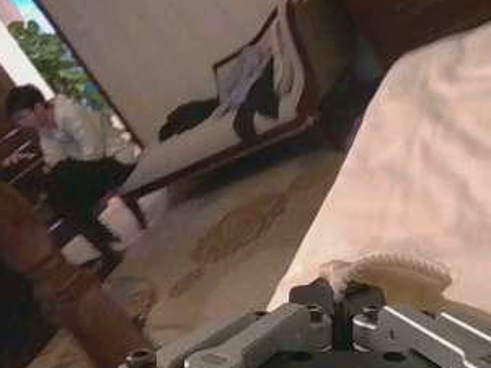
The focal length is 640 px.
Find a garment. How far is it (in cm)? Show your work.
Position in the image: (82, 135)
Edges: (39, 131), (114, 128)
Apparent size = sqrt((114 - 39)^2 + (131 - 128)^2) = 75 px
Physical size: about 44.2 cm
Distance from the camera = focal length * physical size / apparent size = 640 * 44.2 / 75 = 377.2 cm
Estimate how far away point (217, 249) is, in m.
3.21
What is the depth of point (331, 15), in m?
3.55
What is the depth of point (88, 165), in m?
3.90
